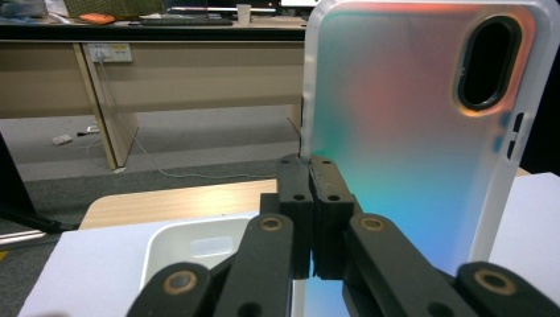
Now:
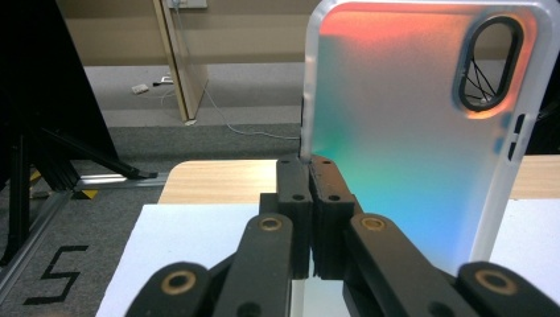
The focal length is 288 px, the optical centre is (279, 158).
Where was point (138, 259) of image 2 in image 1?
[59, 272]
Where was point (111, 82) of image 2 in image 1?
[28, 134]
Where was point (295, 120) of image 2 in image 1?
[226, 160]
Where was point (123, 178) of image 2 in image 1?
[41, 234]
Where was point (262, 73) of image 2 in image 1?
[193, 118]
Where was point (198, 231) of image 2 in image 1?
[114, 246]
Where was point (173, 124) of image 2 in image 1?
[100, 173]
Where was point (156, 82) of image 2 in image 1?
[81, 132]
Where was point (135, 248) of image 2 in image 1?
[56, 265]
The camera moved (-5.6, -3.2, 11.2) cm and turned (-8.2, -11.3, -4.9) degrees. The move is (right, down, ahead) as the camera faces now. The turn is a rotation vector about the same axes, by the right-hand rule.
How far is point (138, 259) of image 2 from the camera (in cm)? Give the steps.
In image 1: (59, 272)
Lens distortion: small
With the camera's turn undone = (59, 272) rotated by (8.2, 11.3, 4.9) degrees = (138, 203)
Disparity in y = 203 - 259 = -56 px
Pixels from centre = 203 - 158 = 45 px
Depth = (focal length * move down - pixels from centre * move ahead) / disparity = (288 * (-3.2) - 45 * 11.2) / (-56) = (-921.6 - 504) / (-56) = -1425.6 / (-56) = 25.5 cm
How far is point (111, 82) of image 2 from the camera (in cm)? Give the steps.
In image 1: (28, 134)
Lens distortion: small
With the camera's turn undone = (28, 134) rotated by (8.2, 11.3, 4.9) degrees = (114, 81)
Disparity in x = 114 - 111 = 3 px, too small to triangulate
Estimated depth ~ 207.5 cm
